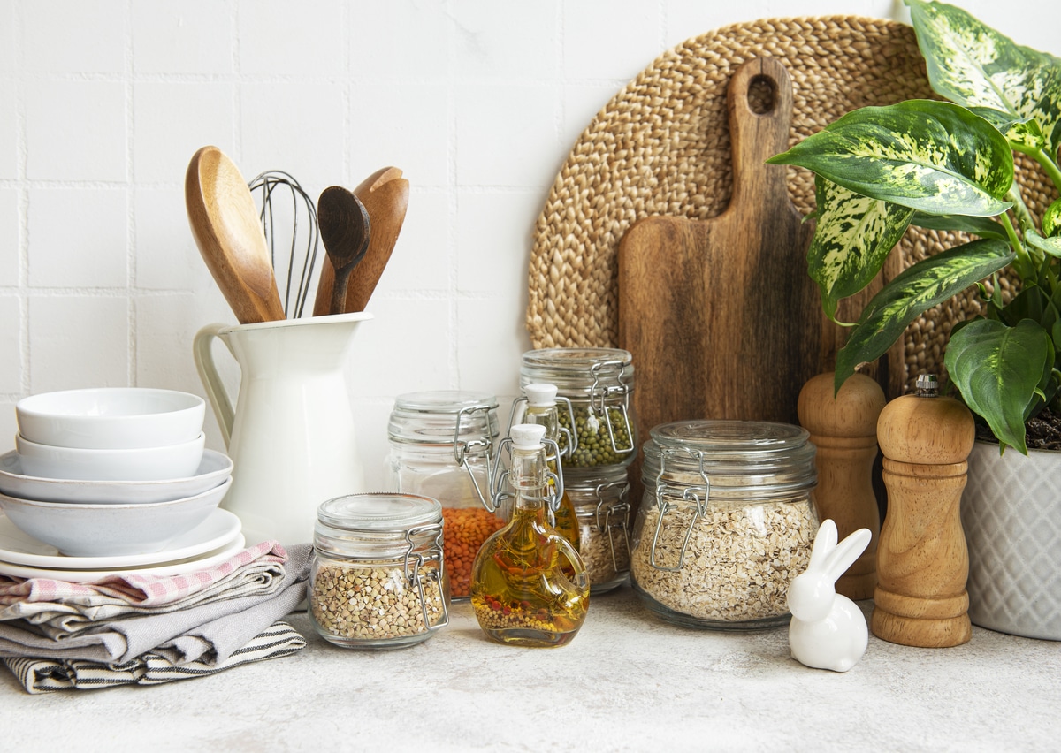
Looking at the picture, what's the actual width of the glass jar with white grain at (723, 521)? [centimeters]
12.9 centimeters
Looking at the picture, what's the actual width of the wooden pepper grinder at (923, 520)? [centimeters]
5.5 centimeters
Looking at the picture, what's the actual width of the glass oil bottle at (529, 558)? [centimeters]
7.5 centimeters
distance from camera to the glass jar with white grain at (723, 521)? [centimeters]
105.5 centimeters
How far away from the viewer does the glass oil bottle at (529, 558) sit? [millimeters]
1029 millimeters
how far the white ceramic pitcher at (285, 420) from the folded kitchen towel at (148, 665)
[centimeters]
22.9 centimeters
